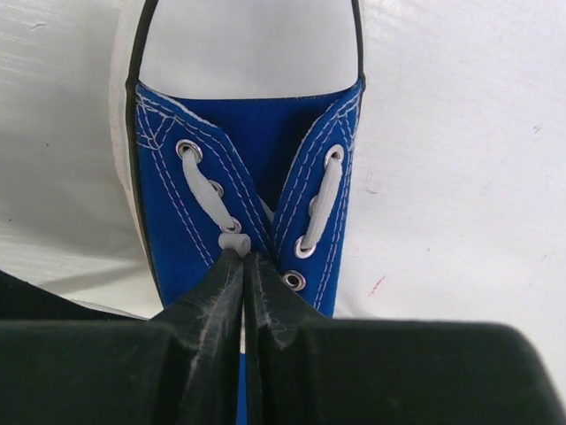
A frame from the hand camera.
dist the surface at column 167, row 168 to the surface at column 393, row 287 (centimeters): 16.4
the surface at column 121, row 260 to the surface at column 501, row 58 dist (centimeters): 19.7
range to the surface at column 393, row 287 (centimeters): 23.7
